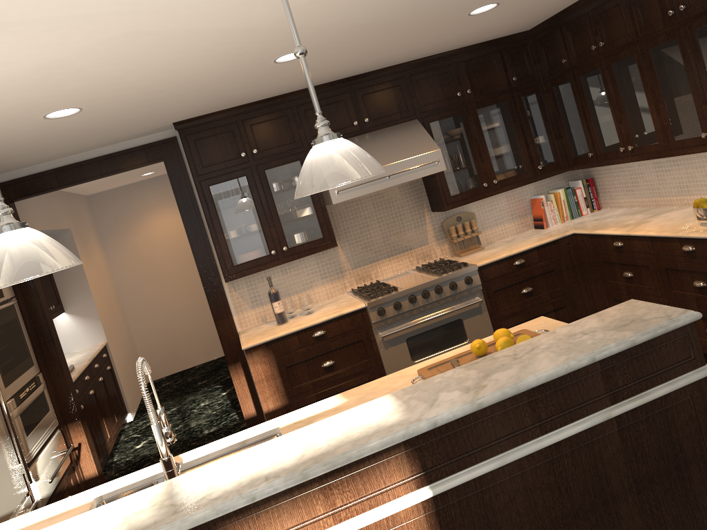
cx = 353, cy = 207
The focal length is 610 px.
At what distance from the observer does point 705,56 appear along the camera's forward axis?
3.60m

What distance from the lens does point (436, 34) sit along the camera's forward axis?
4.14 metres

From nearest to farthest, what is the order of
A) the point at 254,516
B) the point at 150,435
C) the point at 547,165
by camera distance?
the point at 254,516 < the point at 547,165 < the point at 150,435

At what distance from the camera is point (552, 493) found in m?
1.86

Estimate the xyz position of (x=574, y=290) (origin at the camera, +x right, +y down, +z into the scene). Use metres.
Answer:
(1.78, 0.66, 4.89)

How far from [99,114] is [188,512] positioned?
100 inches

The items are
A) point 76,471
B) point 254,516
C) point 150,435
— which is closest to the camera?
point 254,516

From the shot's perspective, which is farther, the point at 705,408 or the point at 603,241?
the point at 603,241

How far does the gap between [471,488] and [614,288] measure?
3280 mm

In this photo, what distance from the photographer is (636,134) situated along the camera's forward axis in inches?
171

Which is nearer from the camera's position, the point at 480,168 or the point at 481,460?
the point at 481,460

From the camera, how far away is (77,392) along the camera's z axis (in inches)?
195

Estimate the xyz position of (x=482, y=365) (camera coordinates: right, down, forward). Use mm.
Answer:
(432, 531, 2047)

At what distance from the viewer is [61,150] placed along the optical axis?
426cm

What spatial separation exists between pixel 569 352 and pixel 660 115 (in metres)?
2.76

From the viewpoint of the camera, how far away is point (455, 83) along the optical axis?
16.5 ft

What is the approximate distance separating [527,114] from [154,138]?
307cm

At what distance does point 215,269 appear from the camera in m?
4.85

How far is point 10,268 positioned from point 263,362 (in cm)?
284

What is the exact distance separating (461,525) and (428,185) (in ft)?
11.7

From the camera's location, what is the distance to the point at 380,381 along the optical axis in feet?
9.00

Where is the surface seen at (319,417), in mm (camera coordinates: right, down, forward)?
(-142, 872, 2532)

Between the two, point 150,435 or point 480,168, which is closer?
point 480,168
